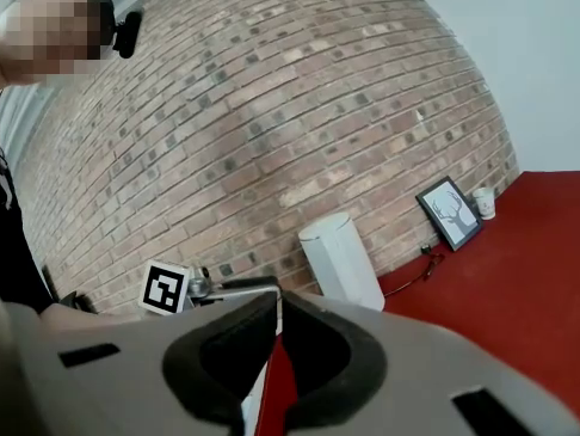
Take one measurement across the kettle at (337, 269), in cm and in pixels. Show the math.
Actual size ≈ 13.0 cm
Opposite edges: (316, 279), (368, 256)
Apparent size = √((368 - 316)² + (279 - 256)²) = 57 px
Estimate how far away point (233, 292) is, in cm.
22.9
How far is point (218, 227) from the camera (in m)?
0.546
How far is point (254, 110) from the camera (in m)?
0.516
